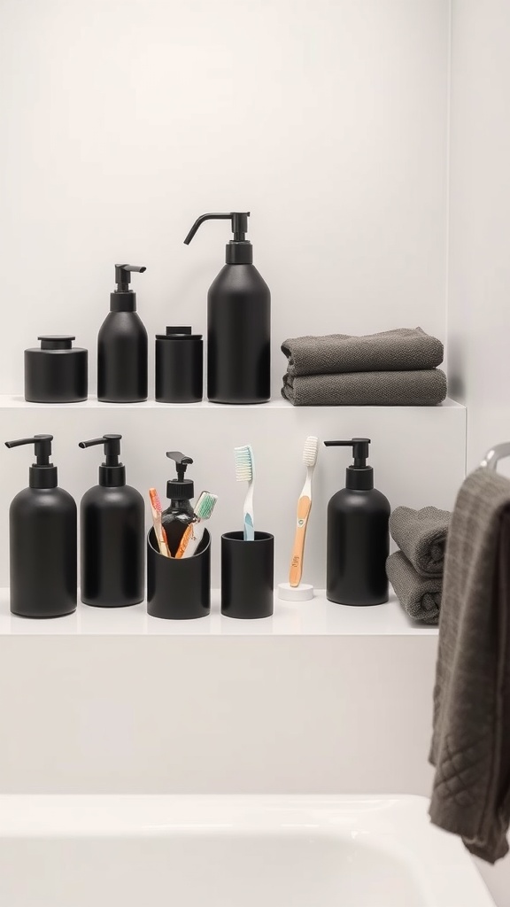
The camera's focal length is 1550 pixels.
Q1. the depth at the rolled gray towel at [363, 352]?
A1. 74.2 in from the camera.

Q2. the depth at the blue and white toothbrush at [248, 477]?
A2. 73.3 in from the camera.

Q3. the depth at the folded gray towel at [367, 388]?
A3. 74.9 in from the camera.

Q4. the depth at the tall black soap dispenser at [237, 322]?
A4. 75.4 in from the camera.

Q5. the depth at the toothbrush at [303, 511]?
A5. 74.3 in from the camera.

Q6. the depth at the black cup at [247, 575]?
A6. 71.4 in from the camera.

